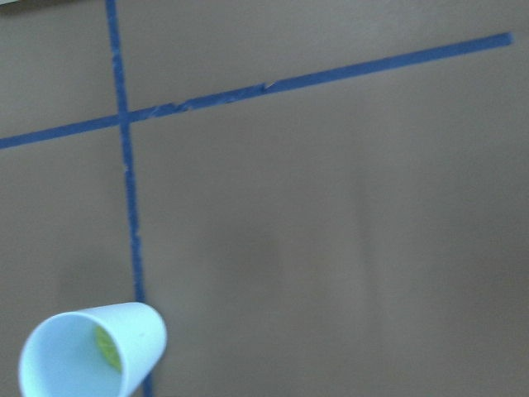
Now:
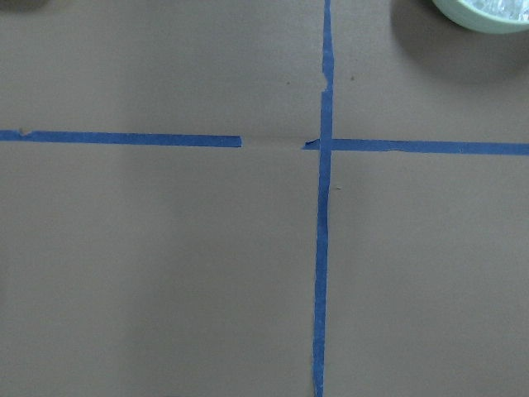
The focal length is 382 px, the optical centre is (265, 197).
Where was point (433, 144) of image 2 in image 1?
out of view
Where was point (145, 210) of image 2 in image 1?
[414, 137]
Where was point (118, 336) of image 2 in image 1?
[415, 277]
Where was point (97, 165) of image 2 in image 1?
[349, 101]
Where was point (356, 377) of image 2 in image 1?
out of view
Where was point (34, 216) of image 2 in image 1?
[293, 168]
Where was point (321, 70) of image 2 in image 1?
out of view
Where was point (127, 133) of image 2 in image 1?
[375, 61]
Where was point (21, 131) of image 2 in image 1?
[260, 85]
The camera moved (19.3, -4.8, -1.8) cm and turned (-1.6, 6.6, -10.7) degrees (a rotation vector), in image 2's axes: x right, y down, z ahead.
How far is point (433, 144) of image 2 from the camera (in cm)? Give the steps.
In image 1: out of view, so can't triangulate
Estimated depth ≈ 32.2 cm
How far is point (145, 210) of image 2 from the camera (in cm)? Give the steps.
In image 1: (414, 137)
Lens distortion: small
Without the rotation = (414, 137) rotated by (1.6, -6.6, 10.7) degrees = (375, 152)
Shift in x = 375 - 145 = 230 px
Pixels from centre = 375 - 265 = 110 px
Depth = (focal length · move right - pixels from centre · move ahead) / shift = (382 · 19.3 - 110 · (-1.8)) / 230 = (7372.6 - (-198)) / 230 = 7570.6 / 230 = 32.9 cm
